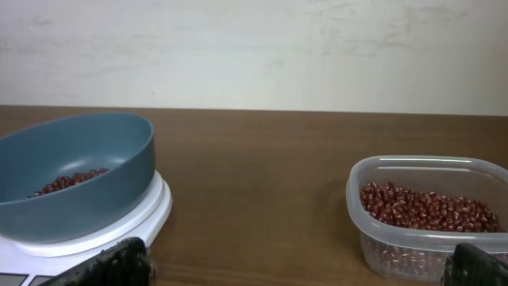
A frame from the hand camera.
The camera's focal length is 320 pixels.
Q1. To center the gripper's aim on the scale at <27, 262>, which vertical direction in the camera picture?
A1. Down

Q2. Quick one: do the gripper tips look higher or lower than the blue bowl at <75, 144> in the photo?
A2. Lower

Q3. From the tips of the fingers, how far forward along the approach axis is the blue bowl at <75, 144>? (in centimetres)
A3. 26.1 cm

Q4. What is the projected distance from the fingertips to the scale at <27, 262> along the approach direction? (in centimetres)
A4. 13.7 cm

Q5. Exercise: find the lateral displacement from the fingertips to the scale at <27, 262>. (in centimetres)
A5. Left 24.8 cm

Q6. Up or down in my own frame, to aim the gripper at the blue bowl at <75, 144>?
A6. Down

